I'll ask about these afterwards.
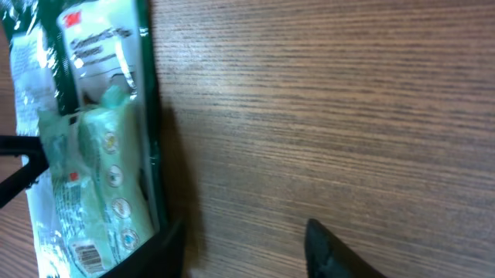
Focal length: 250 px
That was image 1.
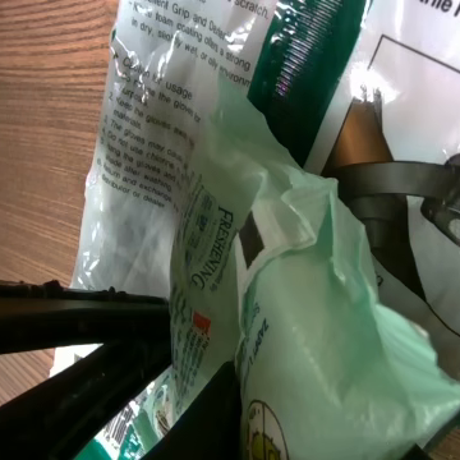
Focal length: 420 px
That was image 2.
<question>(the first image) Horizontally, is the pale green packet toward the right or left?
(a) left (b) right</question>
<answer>a</answer>
